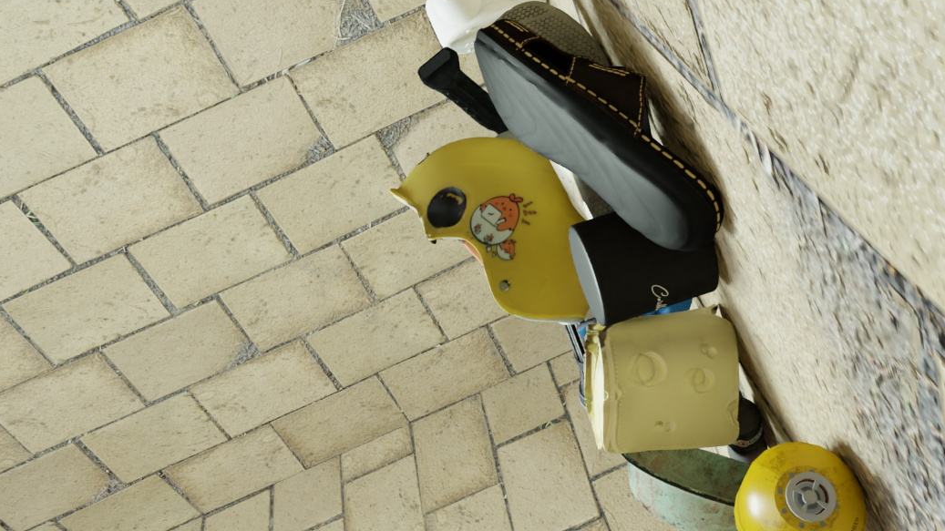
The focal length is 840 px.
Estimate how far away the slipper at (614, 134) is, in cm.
59.8
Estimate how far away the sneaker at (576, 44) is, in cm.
72.9
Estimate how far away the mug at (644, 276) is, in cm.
62.9
